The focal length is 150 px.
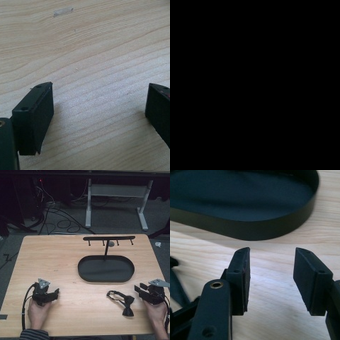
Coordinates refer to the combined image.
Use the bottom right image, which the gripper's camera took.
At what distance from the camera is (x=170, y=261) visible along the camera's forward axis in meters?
0.157

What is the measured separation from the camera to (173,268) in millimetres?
169

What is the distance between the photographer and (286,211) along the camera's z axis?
196mm

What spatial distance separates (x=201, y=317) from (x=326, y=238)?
0.155 meters

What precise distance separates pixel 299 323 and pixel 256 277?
55 millimetres

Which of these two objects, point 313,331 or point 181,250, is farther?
point 181,250

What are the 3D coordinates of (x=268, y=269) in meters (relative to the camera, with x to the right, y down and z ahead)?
(0.013, 0.014, 0.153)

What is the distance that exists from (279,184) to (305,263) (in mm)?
187

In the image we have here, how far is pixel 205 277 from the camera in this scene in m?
0.157

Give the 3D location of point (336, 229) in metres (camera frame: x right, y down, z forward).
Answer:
(0.092, -0.029, 0.172)

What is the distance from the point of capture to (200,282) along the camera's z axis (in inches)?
6.09

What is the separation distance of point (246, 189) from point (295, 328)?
0.203m

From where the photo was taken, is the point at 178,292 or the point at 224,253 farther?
the point at 224,253

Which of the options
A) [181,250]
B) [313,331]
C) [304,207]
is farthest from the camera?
[181,250]

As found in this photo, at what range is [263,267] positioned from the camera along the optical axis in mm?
155

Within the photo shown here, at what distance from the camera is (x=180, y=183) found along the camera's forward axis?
0.911 feet

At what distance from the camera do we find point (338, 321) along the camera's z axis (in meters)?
0.064
